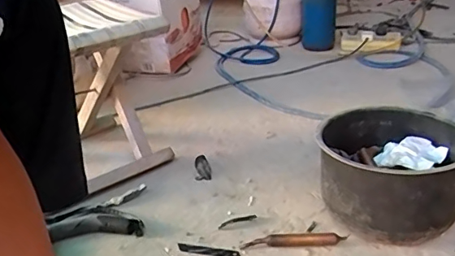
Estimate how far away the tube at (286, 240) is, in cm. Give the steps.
Opposite edges: (243, 243), (345, 239)
Actual size ≈ 15.7 cm
Size in the image = √((345 - 243)² + (243 - 239)²) = 102 px
Focal length ≈ 480 px
Distance = focal length · actual size / size in the image = 480 · 15.7 / 102 = 73.9 cm
